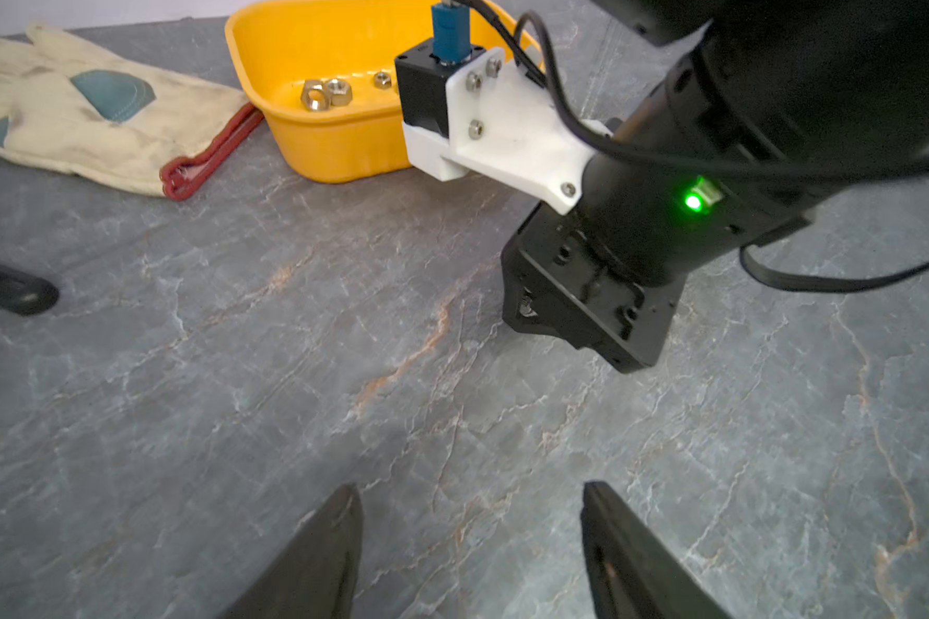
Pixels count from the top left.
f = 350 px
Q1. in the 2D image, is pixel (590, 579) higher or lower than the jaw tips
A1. lower

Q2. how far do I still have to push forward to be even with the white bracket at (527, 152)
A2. 3.9 inches

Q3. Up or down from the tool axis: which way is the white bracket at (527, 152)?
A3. up

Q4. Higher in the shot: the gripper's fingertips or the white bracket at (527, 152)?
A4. the white bracket at (527, 152)

